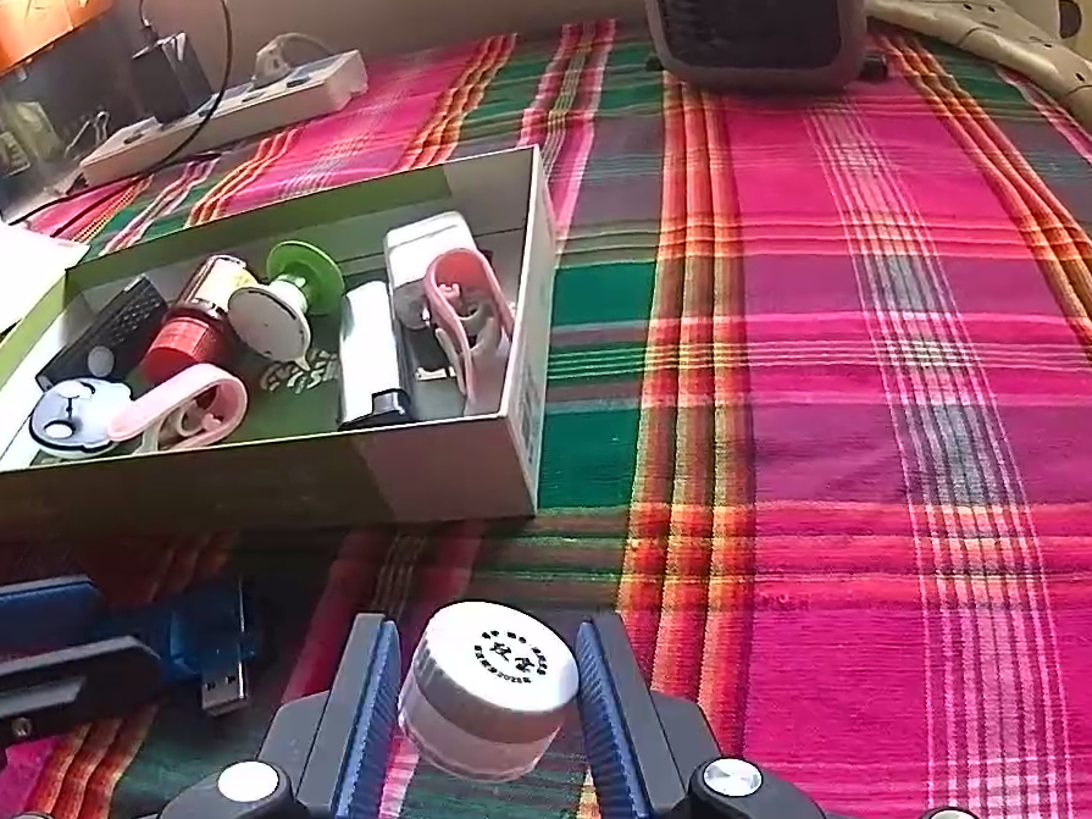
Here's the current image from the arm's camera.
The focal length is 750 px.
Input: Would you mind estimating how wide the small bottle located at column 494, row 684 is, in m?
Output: approximately 0.025 m
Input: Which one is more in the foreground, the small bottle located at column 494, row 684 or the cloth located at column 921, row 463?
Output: the small bottle
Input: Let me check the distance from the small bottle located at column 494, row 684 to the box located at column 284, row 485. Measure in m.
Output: approximately 0.102 m
